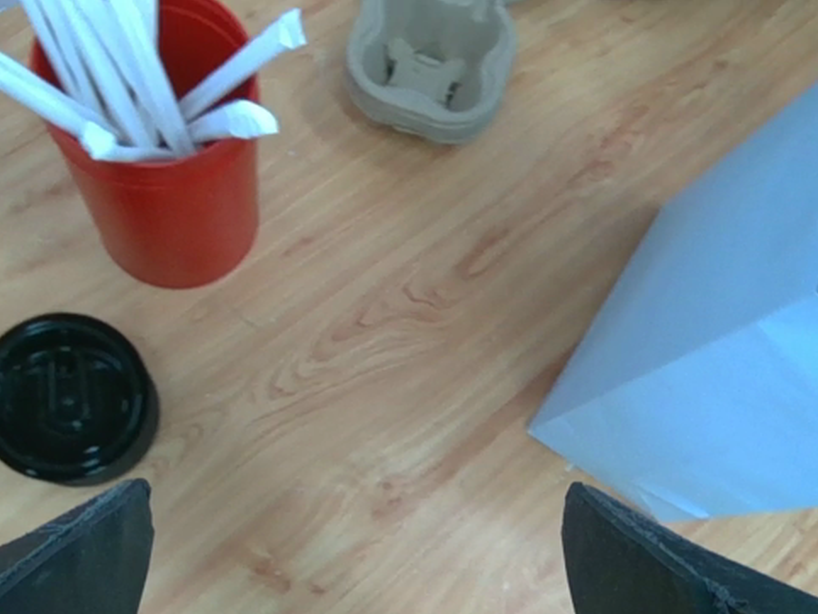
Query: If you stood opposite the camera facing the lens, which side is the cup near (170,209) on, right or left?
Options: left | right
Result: right
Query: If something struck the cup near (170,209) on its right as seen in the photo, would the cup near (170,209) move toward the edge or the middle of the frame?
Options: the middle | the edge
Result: the edge
